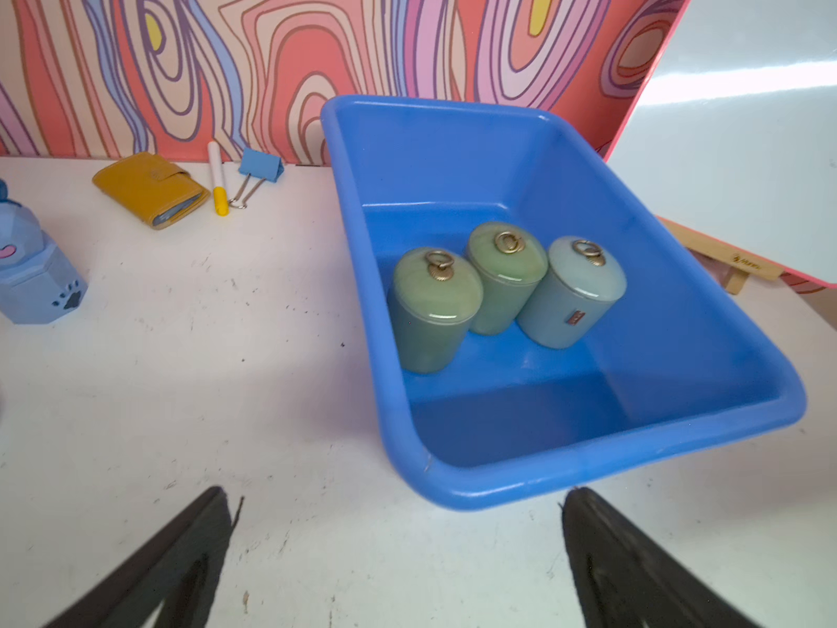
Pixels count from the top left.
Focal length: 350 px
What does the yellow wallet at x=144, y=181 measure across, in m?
0.10 metres.

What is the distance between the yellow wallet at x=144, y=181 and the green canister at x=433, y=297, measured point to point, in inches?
14 inches.

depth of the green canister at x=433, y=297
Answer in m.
0.28 metres.

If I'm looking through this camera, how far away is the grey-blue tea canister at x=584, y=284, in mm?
323 millimetres.

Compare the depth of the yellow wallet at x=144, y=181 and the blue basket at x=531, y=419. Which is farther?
The yellow wallet.

